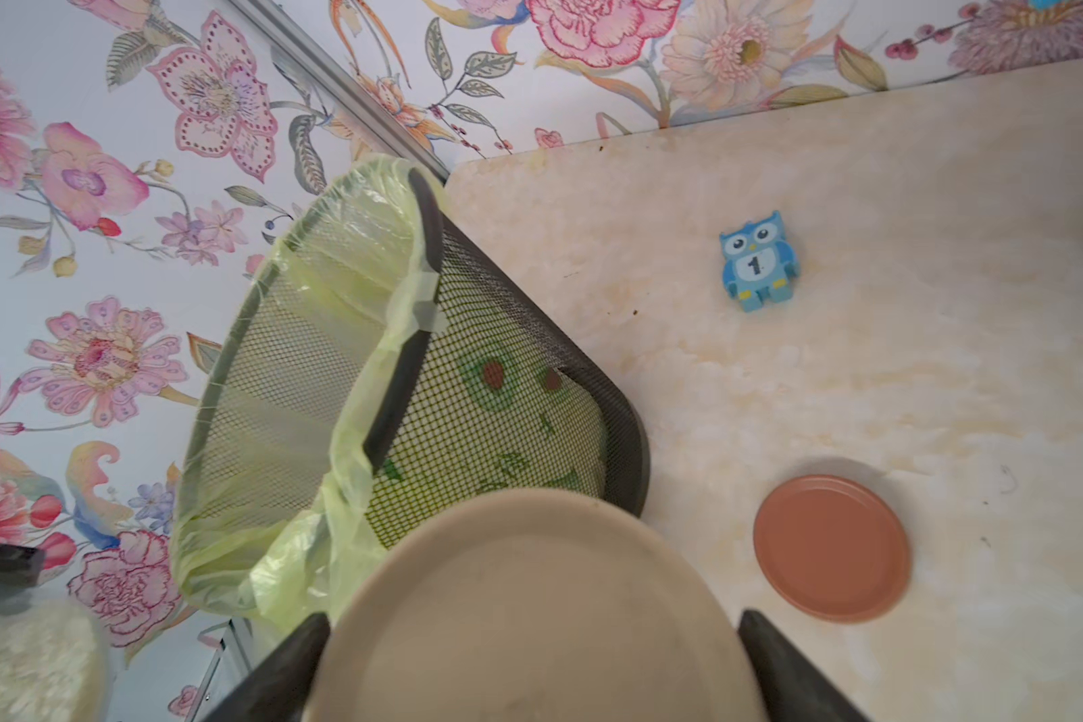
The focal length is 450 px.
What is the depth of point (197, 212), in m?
0.607
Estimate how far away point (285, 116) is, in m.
0.650
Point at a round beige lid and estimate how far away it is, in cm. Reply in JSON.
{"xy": [534, 673], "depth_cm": 8.1}
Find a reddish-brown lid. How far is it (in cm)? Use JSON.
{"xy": [832, 550], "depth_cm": 27.5}
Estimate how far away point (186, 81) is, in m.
0.571
